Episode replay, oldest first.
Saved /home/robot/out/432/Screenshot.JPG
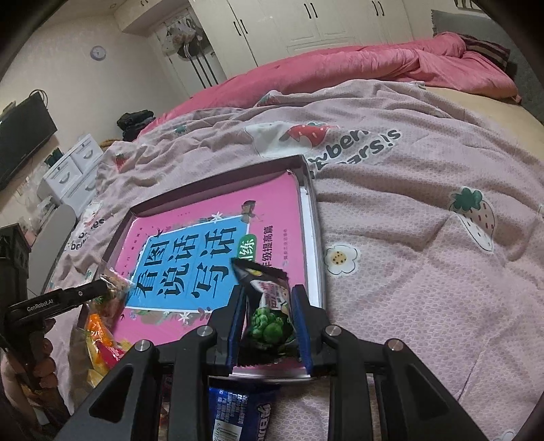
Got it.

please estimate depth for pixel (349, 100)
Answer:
Around 31.9 cm
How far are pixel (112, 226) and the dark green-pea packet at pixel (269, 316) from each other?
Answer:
Around 39.3 cm
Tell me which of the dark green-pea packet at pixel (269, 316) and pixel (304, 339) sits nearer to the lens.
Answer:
Pixel (304, 339)
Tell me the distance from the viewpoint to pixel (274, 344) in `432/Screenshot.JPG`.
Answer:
Around 10.3 cm
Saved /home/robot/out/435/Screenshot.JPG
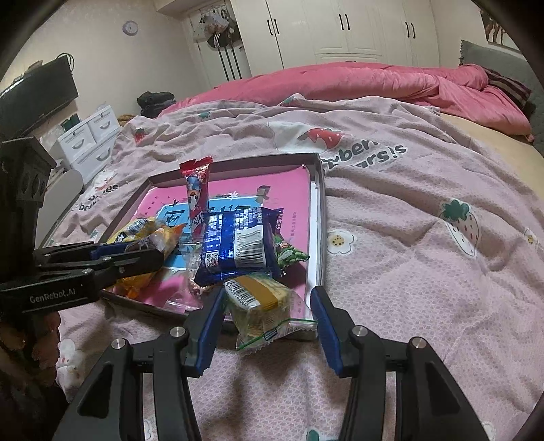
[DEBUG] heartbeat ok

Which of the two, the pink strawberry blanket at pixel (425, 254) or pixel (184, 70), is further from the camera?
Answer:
Pixel (184, 70)
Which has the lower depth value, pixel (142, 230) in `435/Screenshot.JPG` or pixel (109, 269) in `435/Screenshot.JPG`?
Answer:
Pixel (109, 269) in `435/Screenshot.JPG`
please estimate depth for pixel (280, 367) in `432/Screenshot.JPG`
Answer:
Around 11.7 cm
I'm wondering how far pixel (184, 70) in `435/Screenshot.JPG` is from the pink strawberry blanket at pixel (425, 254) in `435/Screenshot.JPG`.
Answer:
Around 336.6 cm
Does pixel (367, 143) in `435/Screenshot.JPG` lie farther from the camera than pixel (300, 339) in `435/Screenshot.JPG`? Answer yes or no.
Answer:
Yes
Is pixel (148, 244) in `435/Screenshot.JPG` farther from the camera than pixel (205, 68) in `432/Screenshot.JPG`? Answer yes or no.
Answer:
No
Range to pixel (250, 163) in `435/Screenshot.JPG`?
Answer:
Around 29.1 cm
